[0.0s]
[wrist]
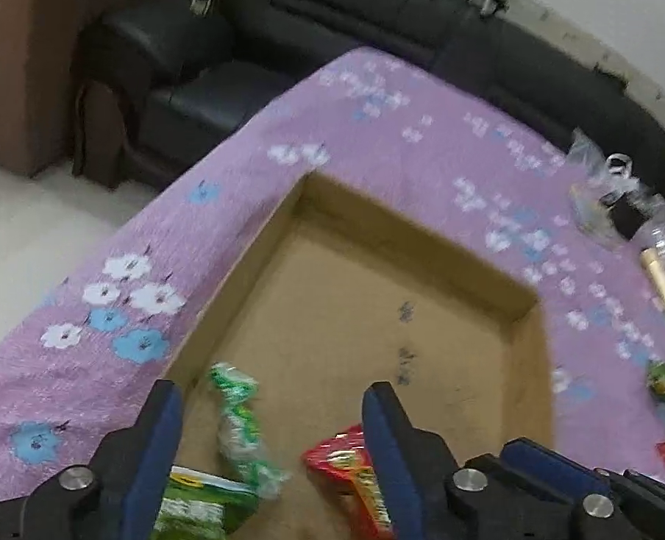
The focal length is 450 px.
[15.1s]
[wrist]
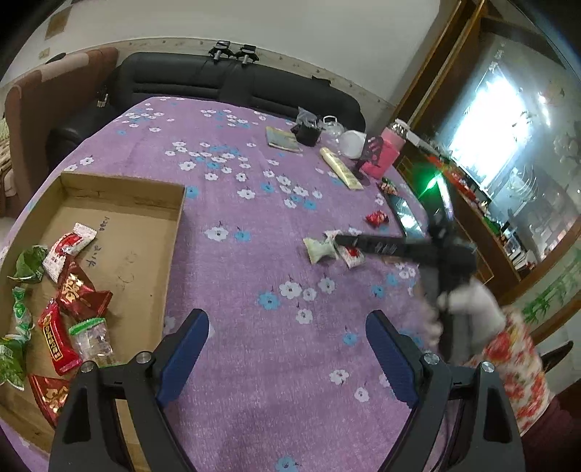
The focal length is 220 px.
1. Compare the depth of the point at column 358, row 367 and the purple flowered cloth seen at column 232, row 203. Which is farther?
purple flowered cloth seen at column 232, row 203
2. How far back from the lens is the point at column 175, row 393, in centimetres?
6.7
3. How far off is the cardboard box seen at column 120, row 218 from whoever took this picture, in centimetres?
20.8
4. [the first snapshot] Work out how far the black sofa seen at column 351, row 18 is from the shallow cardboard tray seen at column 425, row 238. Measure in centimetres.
129.6
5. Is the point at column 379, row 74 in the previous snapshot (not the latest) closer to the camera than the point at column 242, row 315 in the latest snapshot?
no
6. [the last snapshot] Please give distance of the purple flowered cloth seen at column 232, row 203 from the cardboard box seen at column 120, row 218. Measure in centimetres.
15.4
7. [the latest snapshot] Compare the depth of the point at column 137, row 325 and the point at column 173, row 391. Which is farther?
point at column 137, row 325
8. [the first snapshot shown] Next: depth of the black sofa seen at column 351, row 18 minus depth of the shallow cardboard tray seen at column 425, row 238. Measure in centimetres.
101.5
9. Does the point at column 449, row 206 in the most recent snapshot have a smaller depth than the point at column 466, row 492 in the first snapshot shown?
no
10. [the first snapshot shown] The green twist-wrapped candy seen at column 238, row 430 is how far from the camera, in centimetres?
18.2
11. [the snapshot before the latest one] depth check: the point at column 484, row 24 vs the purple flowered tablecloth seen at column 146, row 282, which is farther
point at column 484, row 24
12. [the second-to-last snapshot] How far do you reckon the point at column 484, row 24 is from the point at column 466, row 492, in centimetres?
156.3
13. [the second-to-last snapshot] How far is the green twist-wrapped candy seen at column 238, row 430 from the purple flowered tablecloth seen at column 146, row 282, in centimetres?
10.1
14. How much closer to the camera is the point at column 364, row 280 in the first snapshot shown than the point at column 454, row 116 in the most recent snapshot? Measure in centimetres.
72.5
